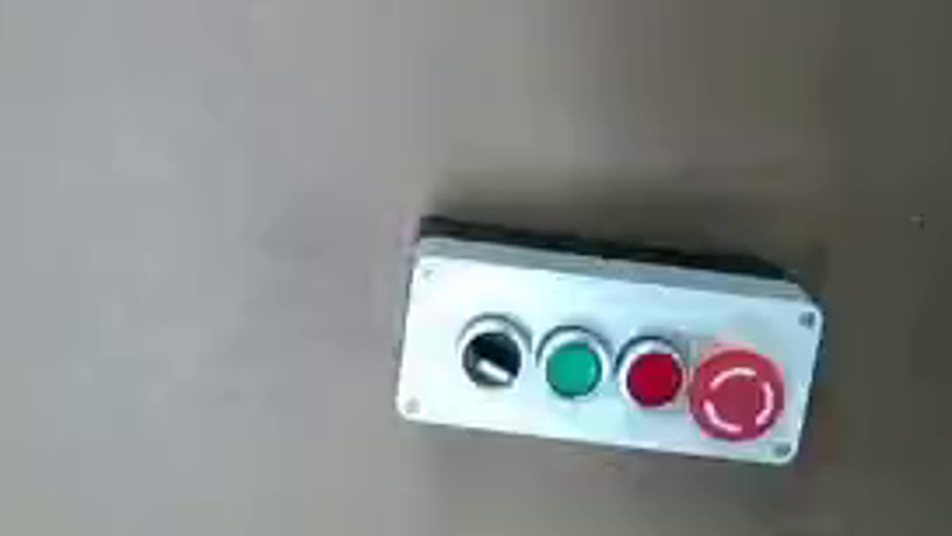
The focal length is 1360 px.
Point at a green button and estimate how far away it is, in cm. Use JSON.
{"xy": [575, 366], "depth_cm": 55.2}
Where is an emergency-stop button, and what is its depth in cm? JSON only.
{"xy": [740, 383], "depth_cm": 54.6}
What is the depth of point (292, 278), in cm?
62.2
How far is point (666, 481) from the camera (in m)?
0.645
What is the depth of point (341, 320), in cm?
62.6
